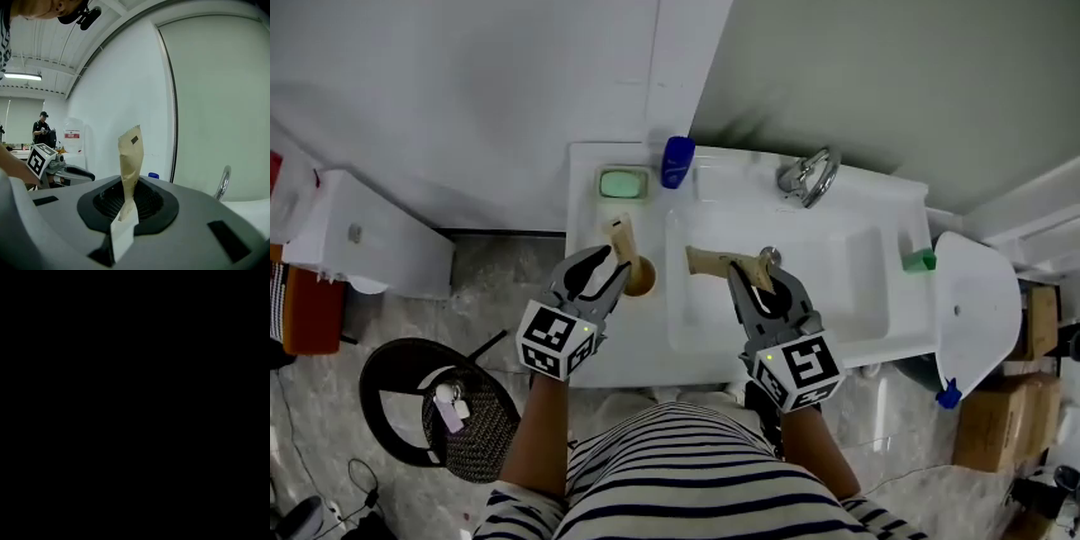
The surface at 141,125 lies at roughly 18.0 inches from the camera.
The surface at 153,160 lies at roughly 15.9 inches from the camera.
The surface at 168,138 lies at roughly 14.9 inches from the camera.
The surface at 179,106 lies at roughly 18.3 inches from the camera.
